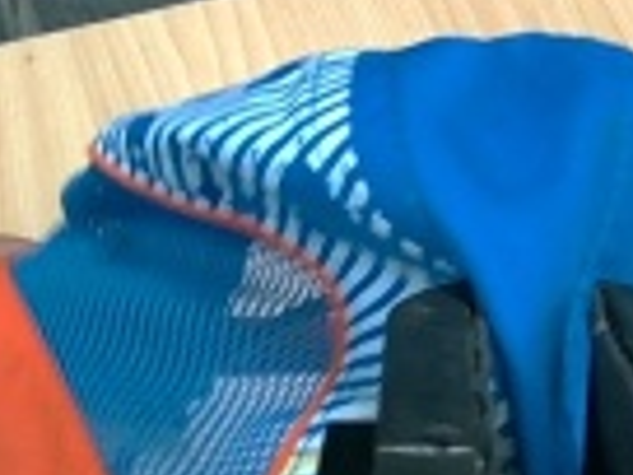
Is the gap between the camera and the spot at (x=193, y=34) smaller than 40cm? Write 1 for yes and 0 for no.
0
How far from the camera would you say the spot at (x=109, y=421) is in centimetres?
It's about 18.3cm away.
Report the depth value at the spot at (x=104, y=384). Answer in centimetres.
I'd say 18.6cm.
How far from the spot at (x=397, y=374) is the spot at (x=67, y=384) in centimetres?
Roughly 11.6cm.
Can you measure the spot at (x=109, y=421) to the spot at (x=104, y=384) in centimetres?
Around 0.7cm.
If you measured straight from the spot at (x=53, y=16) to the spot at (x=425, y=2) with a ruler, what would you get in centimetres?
It's about 90.0cm.
